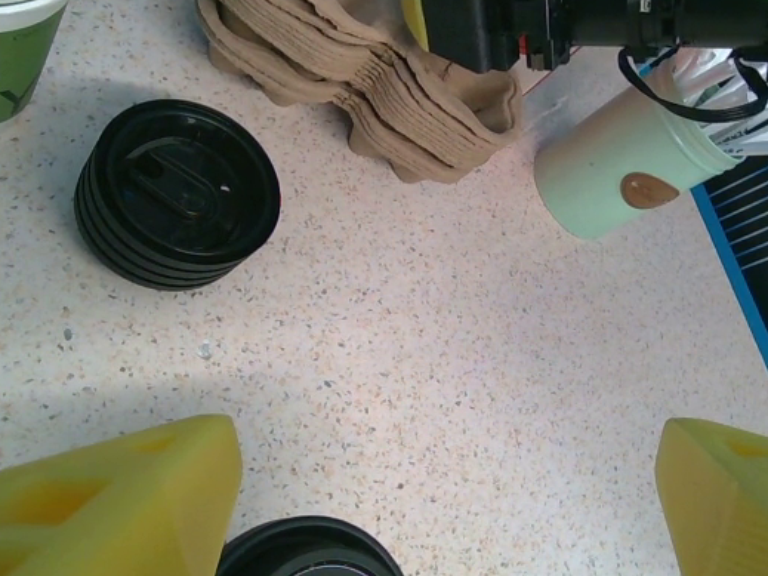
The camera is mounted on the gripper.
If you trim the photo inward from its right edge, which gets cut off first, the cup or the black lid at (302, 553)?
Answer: the cup
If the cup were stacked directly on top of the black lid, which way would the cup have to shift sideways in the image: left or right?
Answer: left
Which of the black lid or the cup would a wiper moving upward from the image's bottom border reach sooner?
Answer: the black lid
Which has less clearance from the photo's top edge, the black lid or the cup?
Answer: the cup
